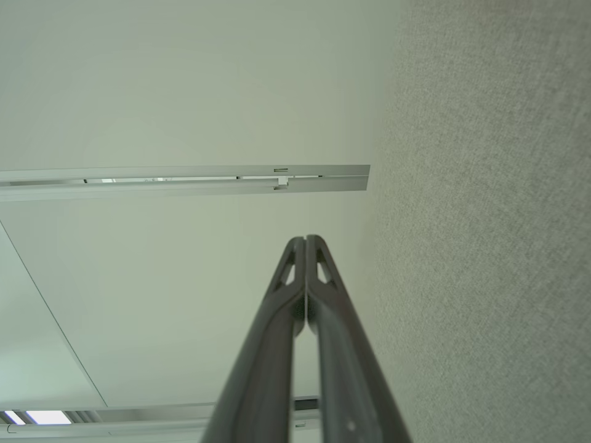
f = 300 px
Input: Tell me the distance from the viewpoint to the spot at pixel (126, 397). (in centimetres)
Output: I'd estimate 122.6 cm.
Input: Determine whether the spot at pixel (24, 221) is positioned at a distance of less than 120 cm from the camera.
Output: yes
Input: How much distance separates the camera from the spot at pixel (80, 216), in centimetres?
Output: Close to 79.9 cm.
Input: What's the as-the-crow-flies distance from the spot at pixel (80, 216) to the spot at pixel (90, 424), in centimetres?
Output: That's roughly 104.6 cm.
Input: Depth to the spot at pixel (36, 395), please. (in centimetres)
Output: Maybe 118.5 cm.
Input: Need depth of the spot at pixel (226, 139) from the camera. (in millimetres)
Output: Roughly 732 mm from the viewpoint.
